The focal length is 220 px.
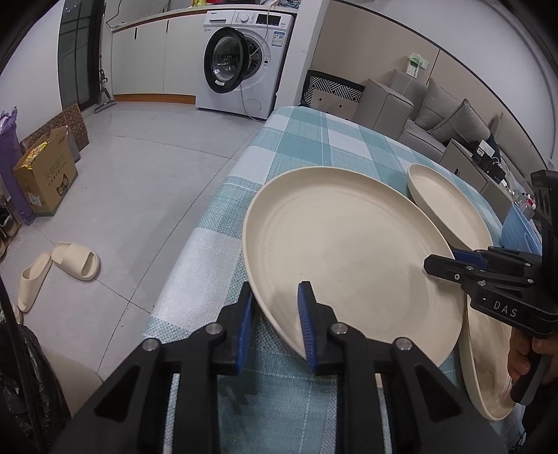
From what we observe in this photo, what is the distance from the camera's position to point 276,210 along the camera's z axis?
0.556ft

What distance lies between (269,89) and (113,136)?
1139 mm

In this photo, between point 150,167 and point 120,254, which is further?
point 150,167

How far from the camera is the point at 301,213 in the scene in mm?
180

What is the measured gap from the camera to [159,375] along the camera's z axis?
54mm

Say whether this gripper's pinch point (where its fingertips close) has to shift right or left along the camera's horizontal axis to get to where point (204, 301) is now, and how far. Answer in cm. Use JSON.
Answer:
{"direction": "left", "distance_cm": 4.5}

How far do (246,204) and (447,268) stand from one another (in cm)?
18.8

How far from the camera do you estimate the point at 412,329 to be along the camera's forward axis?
0.129m

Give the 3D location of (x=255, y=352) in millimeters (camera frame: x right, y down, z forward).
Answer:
(-13, 69, 109)

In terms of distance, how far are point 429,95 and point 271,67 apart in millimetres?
1253

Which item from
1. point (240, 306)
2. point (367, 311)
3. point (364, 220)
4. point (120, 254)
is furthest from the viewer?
point (120, 254)

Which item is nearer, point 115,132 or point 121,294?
point 121,294

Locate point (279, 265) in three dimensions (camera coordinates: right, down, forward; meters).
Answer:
(0.001, 0.023, 0.147)

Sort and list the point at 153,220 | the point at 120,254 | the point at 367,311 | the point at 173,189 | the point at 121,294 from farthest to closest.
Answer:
1. the point at 173,189
2. the point at 153,220
3. the point at 120,254
4. the point at 121,294
5. the point at 367,311

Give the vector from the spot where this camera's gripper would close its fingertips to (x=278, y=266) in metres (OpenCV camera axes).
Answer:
(0.001, -0.011, 0.015)

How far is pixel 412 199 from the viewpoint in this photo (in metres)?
0.263

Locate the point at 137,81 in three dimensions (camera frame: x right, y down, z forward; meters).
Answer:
(-1.336, -1.439, 1.333)

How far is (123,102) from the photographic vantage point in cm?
147.0

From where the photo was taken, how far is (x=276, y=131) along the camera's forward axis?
0.986 ft

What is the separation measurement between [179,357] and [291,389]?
0.070 meters

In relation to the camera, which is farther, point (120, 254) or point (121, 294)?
point (120, 254)

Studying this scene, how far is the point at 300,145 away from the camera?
11.20 inches

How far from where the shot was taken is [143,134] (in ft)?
3.555

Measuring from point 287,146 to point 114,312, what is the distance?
2.068ft

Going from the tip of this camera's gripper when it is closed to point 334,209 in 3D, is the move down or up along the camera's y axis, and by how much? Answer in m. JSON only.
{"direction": "up", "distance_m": 0.057}

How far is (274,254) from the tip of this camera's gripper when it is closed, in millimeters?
28

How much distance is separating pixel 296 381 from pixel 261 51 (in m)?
1.566
